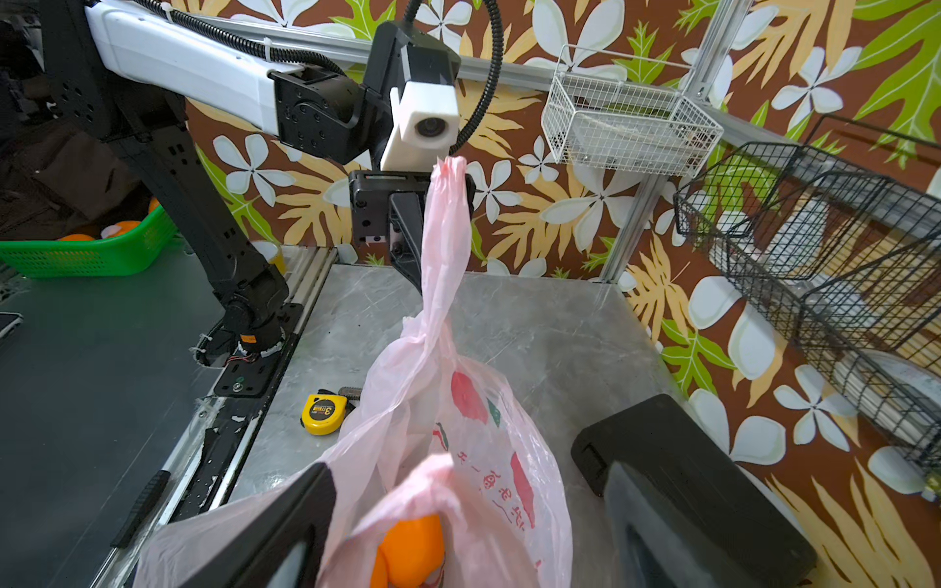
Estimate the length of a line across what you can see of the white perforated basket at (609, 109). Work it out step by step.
Real size ≈ 29.1 cm
Opposite edges: (544, 106), (711, 150)
Size in pixels = sqrt((711 - 544)^2 + (150 - 106)^2) = 173 px
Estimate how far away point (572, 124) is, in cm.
51.0
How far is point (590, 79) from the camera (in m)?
0.609
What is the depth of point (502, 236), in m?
0.835
